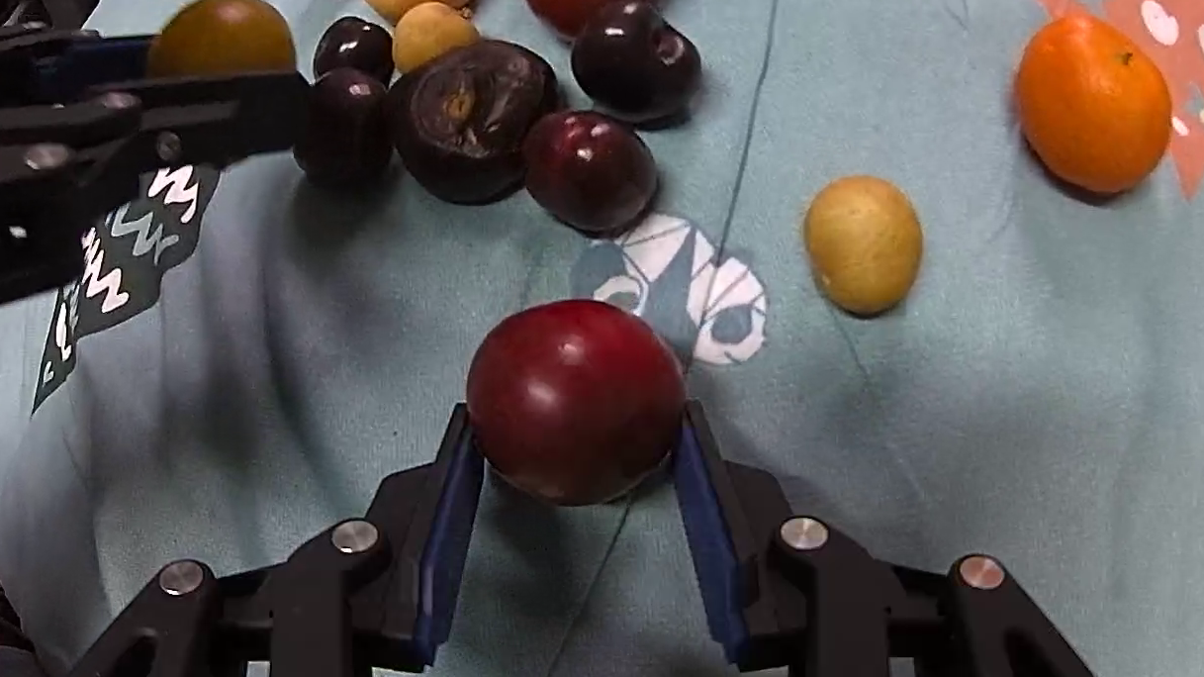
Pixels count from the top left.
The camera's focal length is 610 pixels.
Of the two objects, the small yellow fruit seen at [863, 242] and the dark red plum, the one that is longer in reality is the dark red plum.
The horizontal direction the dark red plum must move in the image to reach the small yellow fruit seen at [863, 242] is right.
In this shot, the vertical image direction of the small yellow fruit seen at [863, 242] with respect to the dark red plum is up.
